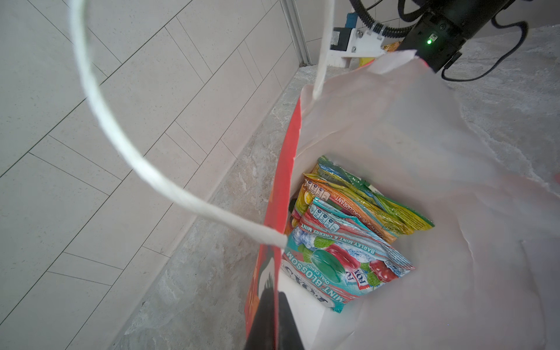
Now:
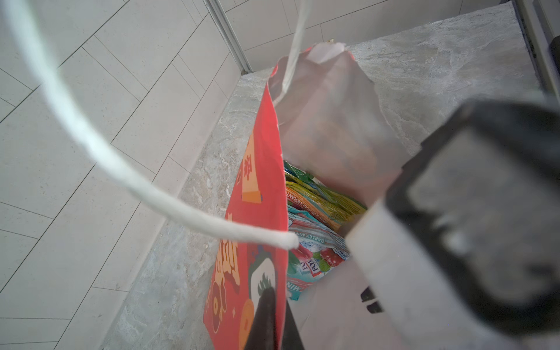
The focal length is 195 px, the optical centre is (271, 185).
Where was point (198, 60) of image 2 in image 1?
[261, 48]
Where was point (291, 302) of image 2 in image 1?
[332, 313]
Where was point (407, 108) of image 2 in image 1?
[501, 128]
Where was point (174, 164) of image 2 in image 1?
[224, 147]
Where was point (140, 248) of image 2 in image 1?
[184, 220]
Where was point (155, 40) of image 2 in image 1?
[226, 25]
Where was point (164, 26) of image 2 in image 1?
[236, 12]
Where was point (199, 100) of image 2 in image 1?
[255, 88]
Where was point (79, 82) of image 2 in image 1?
[158, 60]
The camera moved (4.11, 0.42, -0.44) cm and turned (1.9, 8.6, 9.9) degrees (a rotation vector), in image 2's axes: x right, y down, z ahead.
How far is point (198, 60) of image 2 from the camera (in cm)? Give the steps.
Same point in image 1: (261, 48)
Lens distortion: small, but non-square pixels can throw off triangulation
Depth by eye ≈ 64.1 cm
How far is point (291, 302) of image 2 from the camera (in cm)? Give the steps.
Same point in image 1: (332, 313)
Lens distortion: small, but non-square pixels can throw off triangulation
Depth by eye ≈ 31.1 cm
